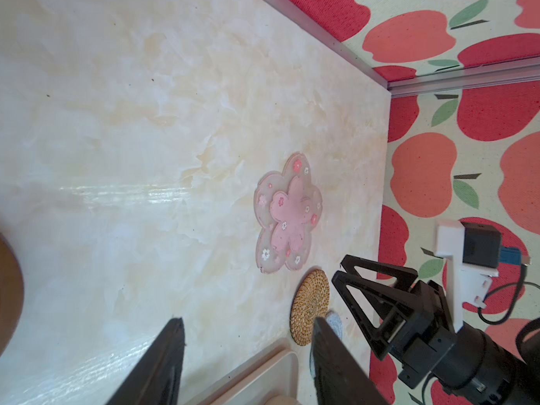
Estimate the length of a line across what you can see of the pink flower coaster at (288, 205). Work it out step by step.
Real size: about 13.9 cm
Opposite edges: (286, 163), (290, 269)
Apparent size = sqrt((290 - 286)^2 + (269 - 163)^2) = 106 px
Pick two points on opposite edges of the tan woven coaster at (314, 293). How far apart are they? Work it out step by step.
Real size: about 10.7 cm
Opposite edges: (294, 339), (325, 273)
Apparent size = sqrt((325 - 294)^2 + (339 - 273)^2) = 73 px
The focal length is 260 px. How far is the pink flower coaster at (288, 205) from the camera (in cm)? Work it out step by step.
Depth = focal length * real size / apparent size = 260 * 13.9 / 106 = 34.1 cm
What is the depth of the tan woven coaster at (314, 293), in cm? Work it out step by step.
Depth = focal length * real size / apparent size = 260 * 10.7 / 73 = 38.1 cm
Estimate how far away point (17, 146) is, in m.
0.154
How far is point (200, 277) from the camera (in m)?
0.256
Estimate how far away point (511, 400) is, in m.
0.218
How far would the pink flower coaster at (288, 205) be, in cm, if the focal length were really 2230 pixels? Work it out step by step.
Depth = focal length * real size / apparent size = 2230 * 13.9 / 106 = 292.4 cm
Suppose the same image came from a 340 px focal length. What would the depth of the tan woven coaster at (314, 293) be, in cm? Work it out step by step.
Depth = focal length * real size / apparent size = 340 * 10.7 / 73 = 49.8 cm
